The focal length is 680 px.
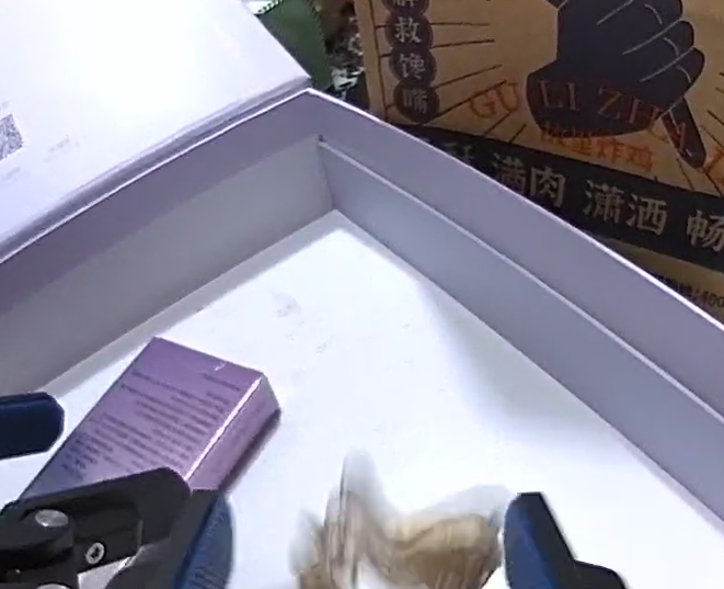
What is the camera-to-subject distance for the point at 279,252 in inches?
10.15

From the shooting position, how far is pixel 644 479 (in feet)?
0.523

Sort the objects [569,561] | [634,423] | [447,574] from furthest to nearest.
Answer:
[634,423] → [447,574] → [569,561]

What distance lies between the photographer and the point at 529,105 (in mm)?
183

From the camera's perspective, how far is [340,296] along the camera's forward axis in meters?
0.233

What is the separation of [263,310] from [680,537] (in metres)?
0.155

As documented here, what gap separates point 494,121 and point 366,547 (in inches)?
5.05

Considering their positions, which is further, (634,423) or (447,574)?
(634,423)

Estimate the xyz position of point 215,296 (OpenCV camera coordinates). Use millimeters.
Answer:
(-55, 1, 248)

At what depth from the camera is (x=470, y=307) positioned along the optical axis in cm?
21.4

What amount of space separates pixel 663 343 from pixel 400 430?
7.9cm

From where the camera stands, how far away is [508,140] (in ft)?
0.640

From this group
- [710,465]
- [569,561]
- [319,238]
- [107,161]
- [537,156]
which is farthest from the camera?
[319,238]

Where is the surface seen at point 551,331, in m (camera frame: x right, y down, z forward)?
(0.052, 0.010, 0.180)

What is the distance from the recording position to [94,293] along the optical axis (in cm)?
22.9

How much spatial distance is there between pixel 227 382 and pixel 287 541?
5.0 centimetres

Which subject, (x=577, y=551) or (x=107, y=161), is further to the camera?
(x=107, y=161)

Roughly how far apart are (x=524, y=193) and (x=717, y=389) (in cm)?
9.2

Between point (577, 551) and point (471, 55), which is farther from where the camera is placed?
point (471, 55)

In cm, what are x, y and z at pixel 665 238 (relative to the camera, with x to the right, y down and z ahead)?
(8.7, -1.7, 18.1)

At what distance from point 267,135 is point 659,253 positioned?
14.0cm

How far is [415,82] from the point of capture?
0.202 m

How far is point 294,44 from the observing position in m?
0.316
